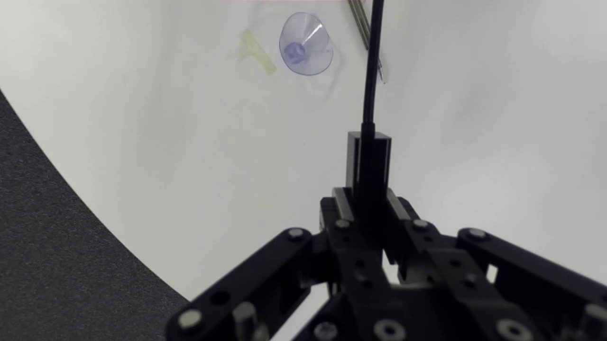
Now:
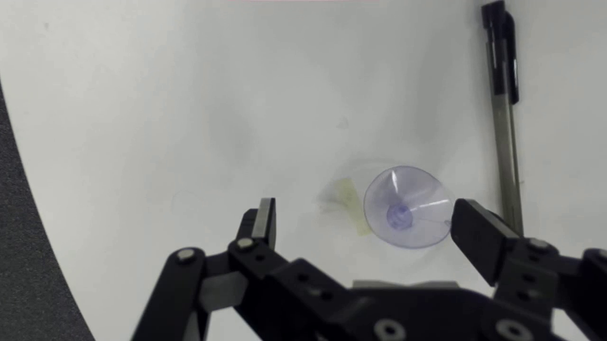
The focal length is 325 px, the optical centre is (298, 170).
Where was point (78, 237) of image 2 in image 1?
[61, 134]
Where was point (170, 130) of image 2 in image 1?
[107, 20]
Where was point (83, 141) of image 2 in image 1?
[40, 47]
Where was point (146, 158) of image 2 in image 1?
[95, 50]
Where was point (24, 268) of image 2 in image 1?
[23, 261]
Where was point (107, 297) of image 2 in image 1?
[99, 181]
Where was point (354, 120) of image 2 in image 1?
out of view
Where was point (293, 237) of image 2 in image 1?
[225, 90]
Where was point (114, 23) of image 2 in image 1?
out of view
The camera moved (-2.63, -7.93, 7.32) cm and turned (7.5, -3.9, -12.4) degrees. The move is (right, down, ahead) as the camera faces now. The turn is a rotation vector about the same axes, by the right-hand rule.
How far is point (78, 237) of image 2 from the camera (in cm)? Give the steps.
Match in image 1: (61, 134)
Lens distortion: small
Corrected for the turn = (61, 134) rotated by (-7.5, 3.9, 12.4) degrees = (104, 132)
Parallax in y = 132 - 237 = -105 px
Pixels from centre = 132 - 170 = -38 px
Depth = (focal length * move down - pixels from centre * move ahead) / parallax = (325 * (-7.93) - (-38) * 7.32) / (-105) = (-2577.25 - (-278.16)) / (-105) = -2299.09 / (-105) = 21.9 cm
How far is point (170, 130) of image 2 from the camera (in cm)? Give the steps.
Match in image 1: (107, 20)
Lens distortion: small
Corrected for the turn = (107, 20) rotated by (-7.5, 3.9, 12.4) degrees = (174, 41)
Parallax in y = 41 - 130 = -89 px
Pixels from centre = 41 - 170 = -129 px
Depth = (focal length * move down - pixels from centre * move ahead) / parallax = (325 * (-7.93) - (-129) * 7.32) / (-89) = (-2577.25 - (-944.28)) / (-89) = -1632.97 / (-89) = 18.3 cm
